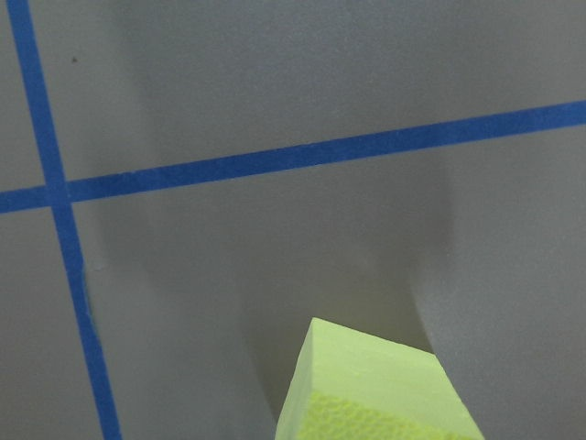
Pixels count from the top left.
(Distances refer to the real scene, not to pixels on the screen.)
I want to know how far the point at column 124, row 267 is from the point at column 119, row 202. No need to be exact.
Measured in 3D, the distance from the point at column 124, row 267 to the point at column 119, row 202 is 3 centimetres.
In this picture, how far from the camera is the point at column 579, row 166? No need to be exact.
From the viewpoint of this photo, the point at column 579, row 166 is 18 centimetres away.
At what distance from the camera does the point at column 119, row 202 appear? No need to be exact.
The point at column 119, row 202 is at a depth of 20 centimetres.
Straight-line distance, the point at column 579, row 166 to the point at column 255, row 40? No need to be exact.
A string stretched from the point at column 579, row 166 to the point at column 255, row 40 would measure 15 centimetres.
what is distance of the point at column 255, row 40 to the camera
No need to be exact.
The point at column 255, row 40 appears at a camera distance of 18 centimetres.
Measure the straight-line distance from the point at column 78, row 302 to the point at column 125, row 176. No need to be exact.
The 3D distance between the point at column 78, row 302 and the point at column 125, row 176 comes to 7 centimetres.
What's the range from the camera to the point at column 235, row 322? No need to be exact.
From where the picture was taken, the point at column 235, row 322 is about 20 centimetres away.
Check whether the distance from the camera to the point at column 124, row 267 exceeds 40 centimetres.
no
